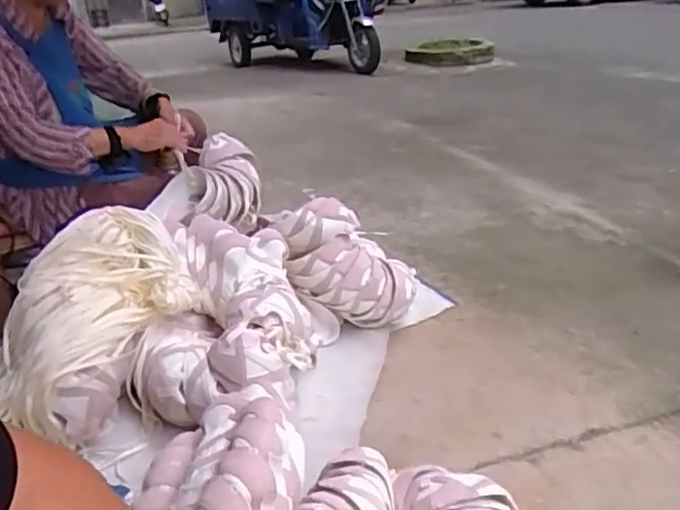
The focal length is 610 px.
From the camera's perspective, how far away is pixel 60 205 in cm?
138.0

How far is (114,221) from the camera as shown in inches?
46.61

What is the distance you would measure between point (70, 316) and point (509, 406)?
82.3cm

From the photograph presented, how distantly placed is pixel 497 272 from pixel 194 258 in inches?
32.35

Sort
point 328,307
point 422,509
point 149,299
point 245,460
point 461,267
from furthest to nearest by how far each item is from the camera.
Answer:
point 461,267 > point 328,307 > point 149,299 > point 422,509 > point 245,460

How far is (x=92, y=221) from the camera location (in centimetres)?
117.7

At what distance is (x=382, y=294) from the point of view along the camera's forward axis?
1.336 m

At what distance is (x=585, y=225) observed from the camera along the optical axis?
204.3cm

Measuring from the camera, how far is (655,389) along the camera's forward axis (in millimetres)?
1201

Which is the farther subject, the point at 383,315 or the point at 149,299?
the point at 383,315

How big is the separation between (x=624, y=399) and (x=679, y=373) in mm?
186

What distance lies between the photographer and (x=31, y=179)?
134.9cm

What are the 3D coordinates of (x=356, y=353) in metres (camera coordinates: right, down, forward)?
(0.036, 0.214, 1.322)

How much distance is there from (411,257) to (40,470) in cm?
159.3

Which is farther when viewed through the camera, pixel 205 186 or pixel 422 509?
pixel 205 186

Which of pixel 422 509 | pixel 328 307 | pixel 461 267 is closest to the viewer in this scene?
pixel 422 509

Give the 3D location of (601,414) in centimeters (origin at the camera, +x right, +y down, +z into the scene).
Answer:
(49.2, 30.0, 114.5)

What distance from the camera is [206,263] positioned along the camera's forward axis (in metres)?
1.243

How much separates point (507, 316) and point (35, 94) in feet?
3.904

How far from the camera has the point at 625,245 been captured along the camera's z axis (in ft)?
6.345

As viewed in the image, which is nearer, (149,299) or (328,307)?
(149,299)

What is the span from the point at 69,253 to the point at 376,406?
2.082ft

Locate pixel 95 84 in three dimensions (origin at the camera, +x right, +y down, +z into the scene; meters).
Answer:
(-0.646, -0.449, 1.611)
